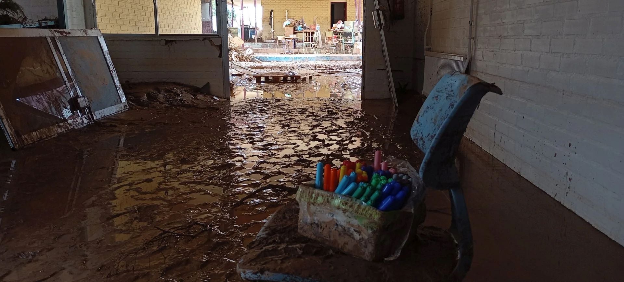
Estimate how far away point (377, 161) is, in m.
1.976
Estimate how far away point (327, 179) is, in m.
1.814
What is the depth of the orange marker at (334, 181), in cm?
179.6
